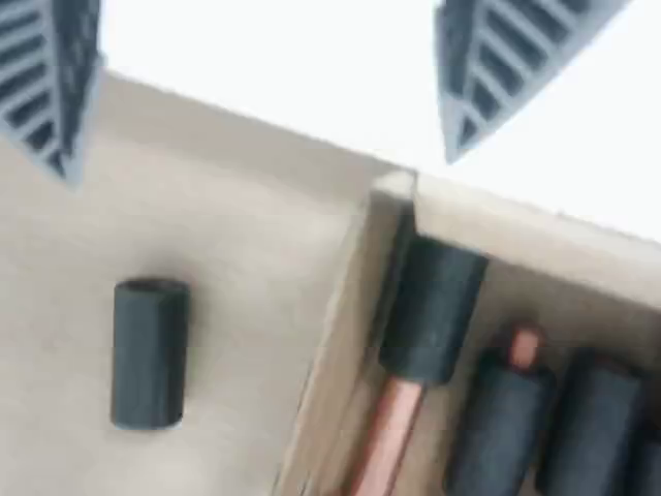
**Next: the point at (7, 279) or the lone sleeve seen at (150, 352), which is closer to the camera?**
The lone sleeve seen at (150, 352).

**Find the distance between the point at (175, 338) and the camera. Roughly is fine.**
18 cm.

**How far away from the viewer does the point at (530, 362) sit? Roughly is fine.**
17 cm.

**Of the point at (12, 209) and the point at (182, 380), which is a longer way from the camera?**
The point at (12, 209).

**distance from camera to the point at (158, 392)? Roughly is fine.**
18 cm.

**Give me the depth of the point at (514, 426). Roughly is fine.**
16 cm.

